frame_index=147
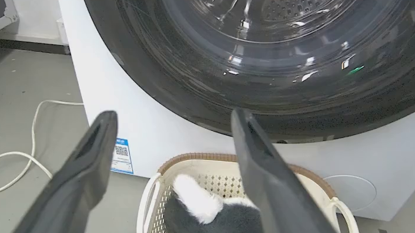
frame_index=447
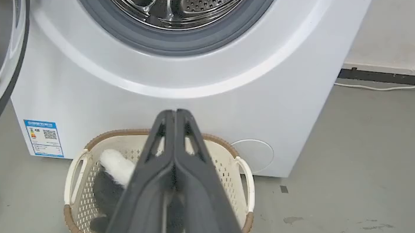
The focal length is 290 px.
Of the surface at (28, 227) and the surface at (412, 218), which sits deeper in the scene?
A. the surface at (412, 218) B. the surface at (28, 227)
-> A. the surface at (412, 218)
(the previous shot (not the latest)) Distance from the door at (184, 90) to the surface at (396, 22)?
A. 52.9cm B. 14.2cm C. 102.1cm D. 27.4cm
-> D. 27.4cm
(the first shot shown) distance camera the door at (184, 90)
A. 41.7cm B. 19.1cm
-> A. 41.7cm
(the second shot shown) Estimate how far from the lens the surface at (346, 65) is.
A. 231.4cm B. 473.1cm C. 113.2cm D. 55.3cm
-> C. 113.2cm
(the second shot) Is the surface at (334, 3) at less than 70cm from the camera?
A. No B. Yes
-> B. Yes
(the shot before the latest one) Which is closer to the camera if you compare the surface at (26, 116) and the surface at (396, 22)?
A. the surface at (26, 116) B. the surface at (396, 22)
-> B. the surface at (396, 22)
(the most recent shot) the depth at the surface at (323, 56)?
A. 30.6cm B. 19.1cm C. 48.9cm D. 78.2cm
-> C. 48.9cm
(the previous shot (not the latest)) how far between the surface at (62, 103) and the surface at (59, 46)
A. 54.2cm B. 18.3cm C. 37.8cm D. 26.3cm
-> C. 37.8cm
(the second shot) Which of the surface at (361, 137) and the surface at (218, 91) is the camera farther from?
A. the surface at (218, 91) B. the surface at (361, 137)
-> B. the surface at (361, 137)
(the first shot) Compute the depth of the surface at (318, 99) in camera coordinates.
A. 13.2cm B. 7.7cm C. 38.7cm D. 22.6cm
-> C. 38.7cm
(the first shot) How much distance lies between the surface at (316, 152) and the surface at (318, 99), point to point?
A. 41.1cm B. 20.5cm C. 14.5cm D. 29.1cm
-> C. 14.5cm
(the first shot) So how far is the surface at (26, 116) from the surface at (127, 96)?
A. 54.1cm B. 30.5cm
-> A. 54.1cm
